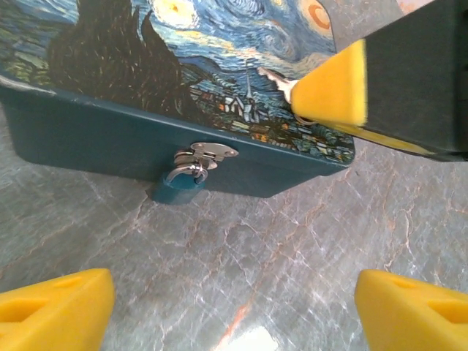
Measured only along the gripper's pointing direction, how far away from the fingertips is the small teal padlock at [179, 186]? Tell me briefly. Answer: The approach-axis offset between the TCP and the small teal padlock at [179, 186] is 69 millimetres.
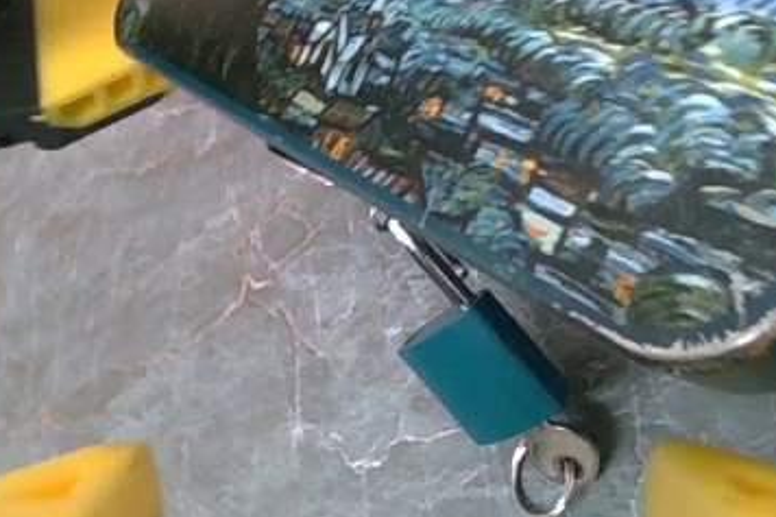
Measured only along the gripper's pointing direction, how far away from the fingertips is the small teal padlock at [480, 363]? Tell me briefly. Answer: The approach-axis offset between the TCP and the small teal padlock at [480, 363] is 54 millimetres.
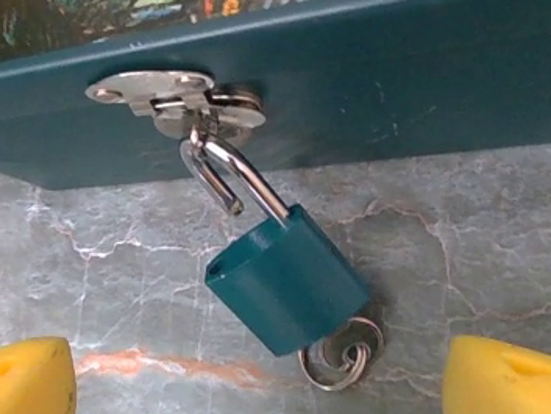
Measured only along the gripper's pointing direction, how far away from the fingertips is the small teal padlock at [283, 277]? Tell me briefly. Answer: The approach-axis offset between the TCP and the small teal padlock at [283, 277] is 25 millimetres.
